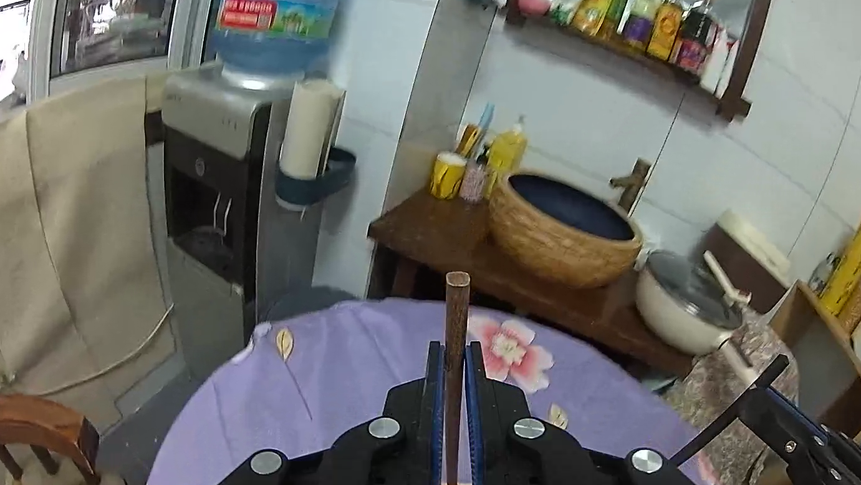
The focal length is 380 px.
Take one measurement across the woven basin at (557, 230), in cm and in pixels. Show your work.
Physical size ≈ 34.4 cm
Opposite edges: (490, 199), (630, 267)
Size in the image = √((630 − 490)² + (267 − 199)²) = 156 px
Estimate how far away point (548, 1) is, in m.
0.834
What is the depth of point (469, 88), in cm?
107.0
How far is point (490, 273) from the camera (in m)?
0.794
